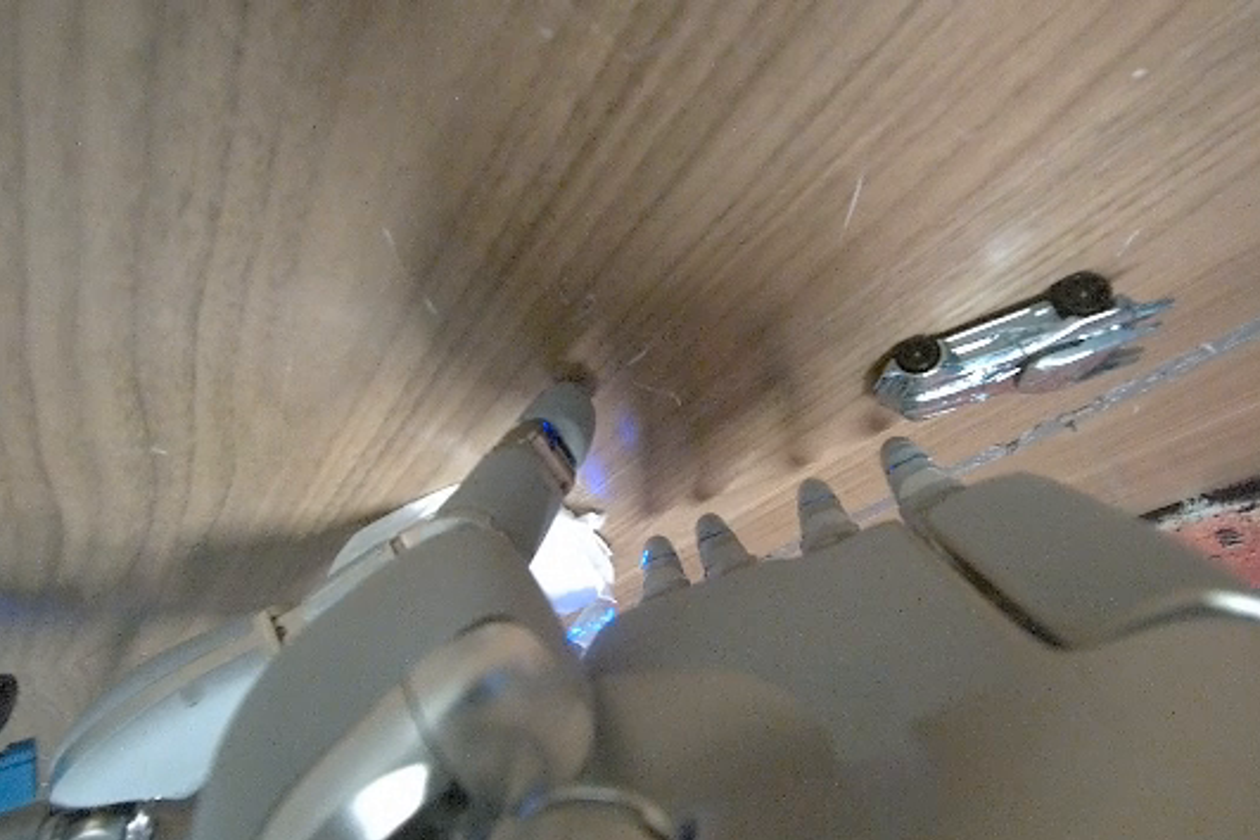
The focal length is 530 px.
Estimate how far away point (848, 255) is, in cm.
12.9
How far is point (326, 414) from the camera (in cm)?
14.1
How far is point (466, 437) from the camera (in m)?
0.16
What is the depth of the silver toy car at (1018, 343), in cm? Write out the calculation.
Actual span ≈ 2.6 cm
Edges: (1006, 310), (1037, 390)
Apparent span = √((1037 - 1006)² + (390 - 310)²) = 86 px
Distance from the camera = focal length × actual span / apparent span = 530 × 2.6 / 86 = 16.0 cm
